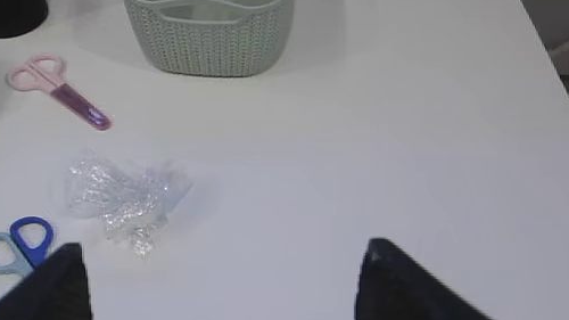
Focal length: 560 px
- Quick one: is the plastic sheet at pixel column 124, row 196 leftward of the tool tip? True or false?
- true
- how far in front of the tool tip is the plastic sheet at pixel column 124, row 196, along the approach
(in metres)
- The plastic sheet at pixel column 124, row 196 is 0.29 metres ahead.
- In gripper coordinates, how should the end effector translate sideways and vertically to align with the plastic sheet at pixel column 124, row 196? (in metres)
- It's 0.07 metres to the left and 0.15 metres down.
